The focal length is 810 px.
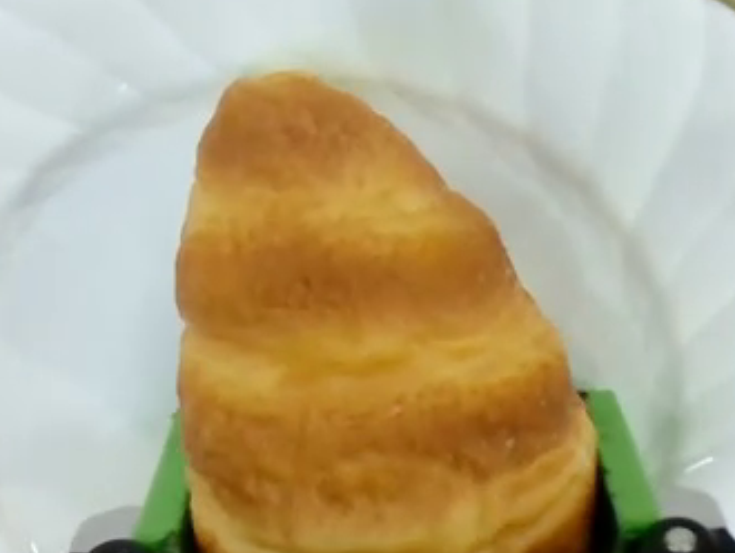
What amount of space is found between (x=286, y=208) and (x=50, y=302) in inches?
2.43

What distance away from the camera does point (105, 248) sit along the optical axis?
0.139 metres

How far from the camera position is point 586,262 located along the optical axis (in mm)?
136

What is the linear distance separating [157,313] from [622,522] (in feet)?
0.289

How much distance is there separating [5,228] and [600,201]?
0.106m

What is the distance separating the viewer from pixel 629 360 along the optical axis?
0.470ft

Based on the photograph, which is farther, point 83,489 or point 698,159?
point 83,489

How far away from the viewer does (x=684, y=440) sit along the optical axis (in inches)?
5.84

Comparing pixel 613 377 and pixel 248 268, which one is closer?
pixel 248 268

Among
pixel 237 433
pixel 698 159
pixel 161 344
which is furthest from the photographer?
pixel 161 344

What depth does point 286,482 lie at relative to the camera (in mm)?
101

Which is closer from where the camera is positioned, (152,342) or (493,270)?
(493,270)

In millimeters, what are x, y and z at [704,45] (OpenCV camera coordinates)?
(55, -36, 117)

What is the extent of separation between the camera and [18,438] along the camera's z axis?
0.154 m

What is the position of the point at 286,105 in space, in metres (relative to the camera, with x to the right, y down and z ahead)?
(-0.011, -0.024, 0.109)

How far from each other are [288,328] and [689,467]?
0.092m

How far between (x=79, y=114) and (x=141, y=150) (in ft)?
0.041

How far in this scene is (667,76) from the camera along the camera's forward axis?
12.1 centimetres

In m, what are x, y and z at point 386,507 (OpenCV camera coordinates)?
(0.002, 0.029, 0.099)

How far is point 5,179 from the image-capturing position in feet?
0.433

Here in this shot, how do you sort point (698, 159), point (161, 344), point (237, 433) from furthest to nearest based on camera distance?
point (161, 344)
point (698, 159)
point (237, 433)

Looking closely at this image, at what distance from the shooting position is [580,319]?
14.1 centimetres

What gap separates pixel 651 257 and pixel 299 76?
6.8 cm
